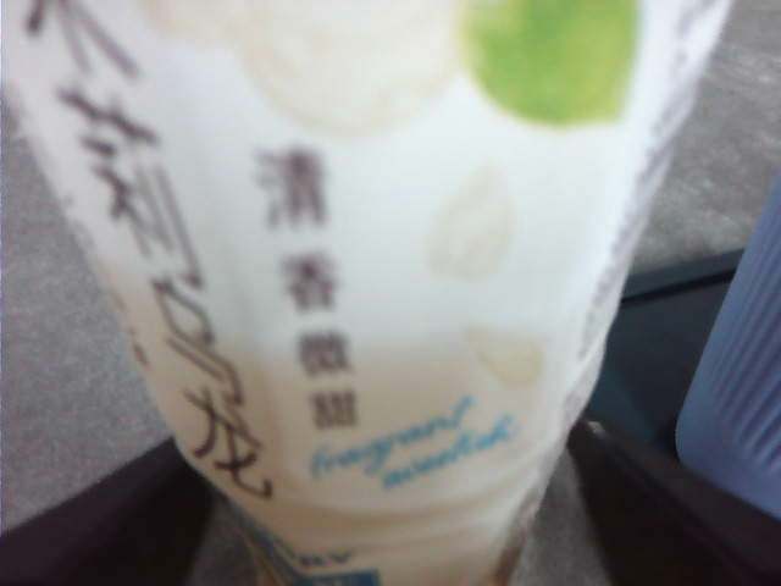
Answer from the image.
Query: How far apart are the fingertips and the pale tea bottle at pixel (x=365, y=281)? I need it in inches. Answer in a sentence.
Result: Distance from the claw tips to the pale tea bottle at pixel (x=365, y=281) is estimated at 3.4 in.
